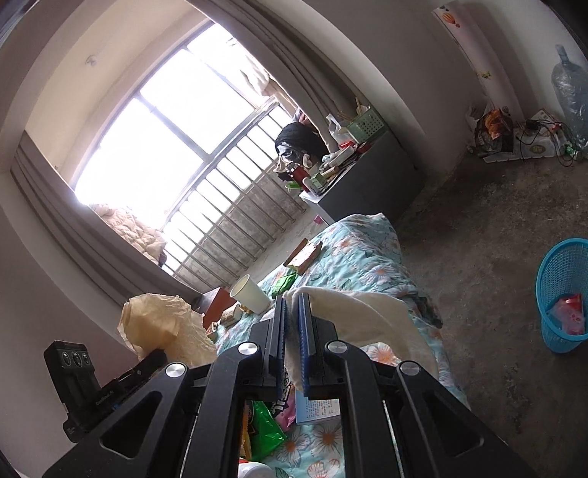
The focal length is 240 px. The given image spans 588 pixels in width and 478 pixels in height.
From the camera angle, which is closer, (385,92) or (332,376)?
(332,376)

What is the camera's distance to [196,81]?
197.5 centimetres

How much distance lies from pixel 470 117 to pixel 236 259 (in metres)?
2.497

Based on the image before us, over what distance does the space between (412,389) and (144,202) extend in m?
2.812

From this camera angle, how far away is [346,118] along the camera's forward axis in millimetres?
1140

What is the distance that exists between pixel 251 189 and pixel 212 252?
32.19 inches

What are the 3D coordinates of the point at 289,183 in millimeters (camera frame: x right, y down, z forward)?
(-34, -421, 1761)

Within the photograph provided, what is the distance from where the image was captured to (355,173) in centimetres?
109.3

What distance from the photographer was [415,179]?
46.64 inches

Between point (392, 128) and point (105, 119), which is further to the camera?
point (105, 119)

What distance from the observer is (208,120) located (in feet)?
7.167

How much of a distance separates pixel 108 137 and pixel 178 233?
4.911ft

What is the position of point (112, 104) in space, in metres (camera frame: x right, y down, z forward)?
(-1.954, -1.489, 1.666)

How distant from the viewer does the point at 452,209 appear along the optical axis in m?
0.932

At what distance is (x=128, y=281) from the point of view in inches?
51.20

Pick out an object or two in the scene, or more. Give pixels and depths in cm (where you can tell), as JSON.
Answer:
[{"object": "white tissue", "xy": [365, 314], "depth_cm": 13.4}, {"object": "blue mesh trash basket", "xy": [567, 291]}, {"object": "bottle", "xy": [254, 477]}]

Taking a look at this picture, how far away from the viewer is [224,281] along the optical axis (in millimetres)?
2604

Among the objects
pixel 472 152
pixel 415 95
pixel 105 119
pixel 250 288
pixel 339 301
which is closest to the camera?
pixel 339 301
